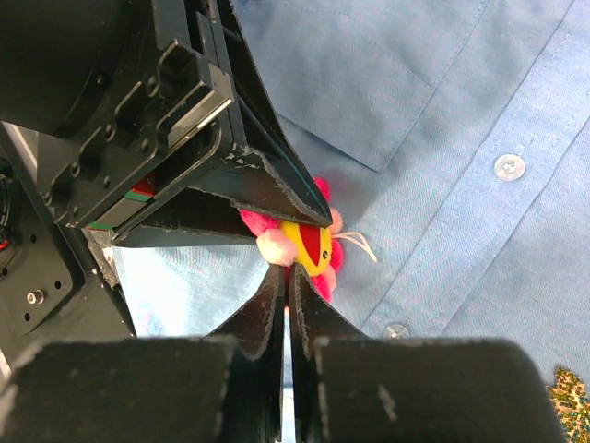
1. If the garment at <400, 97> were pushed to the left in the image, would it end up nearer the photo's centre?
yes
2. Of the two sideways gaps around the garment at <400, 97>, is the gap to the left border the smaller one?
no
